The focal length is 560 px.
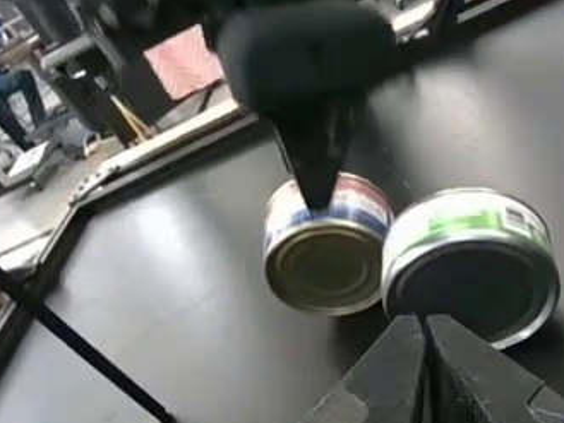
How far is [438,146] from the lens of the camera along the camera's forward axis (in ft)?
1.48

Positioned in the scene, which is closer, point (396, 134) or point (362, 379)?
point (362, 379)

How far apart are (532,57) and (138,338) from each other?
1.380ft

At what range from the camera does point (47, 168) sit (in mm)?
4547

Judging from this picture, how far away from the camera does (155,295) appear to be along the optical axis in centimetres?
50.5

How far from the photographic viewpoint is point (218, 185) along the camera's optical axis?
62.0cm

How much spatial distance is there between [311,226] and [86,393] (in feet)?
0.82

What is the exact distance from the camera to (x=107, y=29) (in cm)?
24.5

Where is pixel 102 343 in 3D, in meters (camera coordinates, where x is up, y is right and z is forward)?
(-0.111, -0.147, 0.489)

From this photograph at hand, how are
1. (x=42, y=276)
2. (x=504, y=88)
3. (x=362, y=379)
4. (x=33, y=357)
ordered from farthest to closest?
(x=42, y=276) → (x=33, y=357) → (x=504, y=88) → (x=362, y=379)

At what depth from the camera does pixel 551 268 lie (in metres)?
0.23

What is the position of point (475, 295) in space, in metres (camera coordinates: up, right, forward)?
(-0.038, 0.087, 0.239)

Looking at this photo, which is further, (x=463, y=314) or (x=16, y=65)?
(x=16, y=65)

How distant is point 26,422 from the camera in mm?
457

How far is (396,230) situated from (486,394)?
19.2 cm

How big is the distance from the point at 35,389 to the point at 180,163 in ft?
1.06

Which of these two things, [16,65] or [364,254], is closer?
[364,254]

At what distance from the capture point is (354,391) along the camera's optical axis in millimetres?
71

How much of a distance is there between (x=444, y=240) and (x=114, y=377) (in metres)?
0.22

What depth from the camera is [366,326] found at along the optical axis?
33.5 centimetres

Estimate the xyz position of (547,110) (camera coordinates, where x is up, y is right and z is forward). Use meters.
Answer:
(0.080, 0.207, 0.410)

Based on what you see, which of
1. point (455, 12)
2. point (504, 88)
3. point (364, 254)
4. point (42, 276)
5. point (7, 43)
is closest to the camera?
point (364, 254)

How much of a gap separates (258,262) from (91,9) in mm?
256
